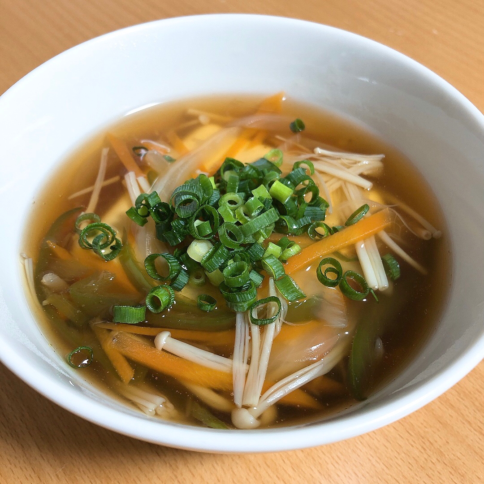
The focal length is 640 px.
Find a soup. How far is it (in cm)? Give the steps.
Position in the image: (237, 261)
Edge pixels: (23, 256), (447, 267)
Apparent size = sqrt((447 - 23)**2 + (267 - 256)**2) = 424 px
True size ~ 10.6 cm
Distance = focal length * true size / apparent size = 640 * 10.6 / 424 = 16.0 cm
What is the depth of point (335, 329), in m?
0.15
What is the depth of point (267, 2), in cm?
23.2
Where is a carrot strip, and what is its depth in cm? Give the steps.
Position in the image: (175, 333)
Edge pixels: (97, 325), (234, 339)
Apparent size = sqrt((234 - 97)**2 + (339 - 325)**2) = 138 px
True size ~ 3.3 cm
Distance = focal length * true size / apparent size = 640 * 3.3 / 138 = 15.3 cm
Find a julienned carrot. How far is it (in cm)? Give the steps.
Position in the image: (192, 369)
Edge pixels: (112, 344), (318, 407)
Apparent size = sqrt((318 - 112)**2 + (407 - 344)**2) = 215 px
True size ~ 5.0 cm
Distance = focal length * true size / apparent size = 640 * 5.0 / 215 = 14.9 cm
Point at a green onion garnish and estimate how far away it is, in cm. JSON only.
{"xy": [169, 261], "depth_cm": 15.4}
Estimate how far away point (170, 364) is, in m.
0.15
